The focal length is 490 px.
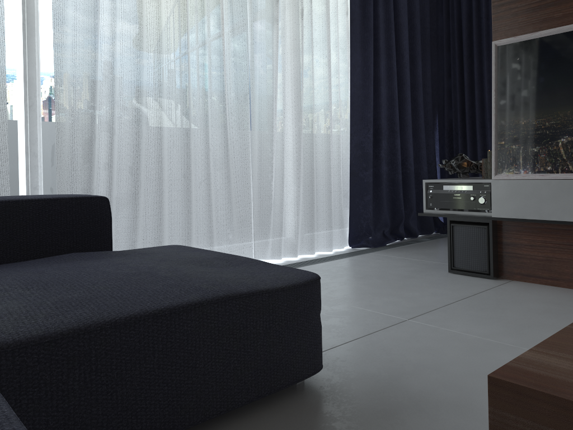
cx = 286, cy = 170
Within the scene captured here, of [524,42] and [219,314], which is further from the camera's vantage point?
[524,42]

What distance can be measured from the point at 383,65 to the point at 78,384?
338 centimetres

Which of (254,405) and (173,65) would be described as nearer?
(254,405)

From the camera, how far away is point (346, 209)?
3600 mm

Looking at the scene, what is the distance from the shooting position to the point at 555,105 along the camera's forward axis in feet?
7.50

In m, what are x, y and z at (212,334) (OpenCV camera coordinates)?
(-0.16, 0.36, 1.08)

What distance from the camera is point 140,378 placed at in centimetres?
97

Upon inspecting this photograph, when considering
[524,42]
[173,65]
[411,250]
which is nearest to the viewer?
[524,42]

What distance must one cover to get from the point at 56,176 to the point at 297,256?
1512 mm

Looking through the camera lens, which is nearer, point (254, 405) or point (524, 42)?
point (254, 405)

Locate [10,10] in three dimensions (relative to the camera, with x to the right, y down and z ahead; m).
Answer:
(-1.26, -0.73, 2.26)

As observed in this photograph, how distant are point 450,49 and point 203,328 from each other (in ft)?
12.4

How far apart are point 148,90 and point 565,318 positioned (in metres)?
2.13

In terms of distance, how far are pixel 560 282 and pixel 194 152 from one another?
1949 mm

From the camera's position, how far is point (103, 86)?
241cm

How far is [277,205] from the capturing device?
3117 mm

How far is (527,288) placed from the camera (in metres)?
2.31

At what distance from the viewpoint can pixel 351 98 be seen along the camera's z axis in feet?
11.7

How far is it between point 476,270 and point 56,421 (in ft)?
7.18

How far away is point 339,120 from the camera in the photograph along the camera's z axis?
11.5ft

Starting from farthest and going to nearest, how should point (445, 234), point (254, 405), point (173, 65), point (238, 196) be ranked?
point (445, 234) > point (238, 196) > point (173, 65) > point (254, 405)

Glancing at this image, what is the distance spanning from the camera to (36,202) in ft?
5.32

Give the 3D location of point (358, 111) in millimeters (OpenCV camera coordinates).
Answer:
(528, -438, 3631)
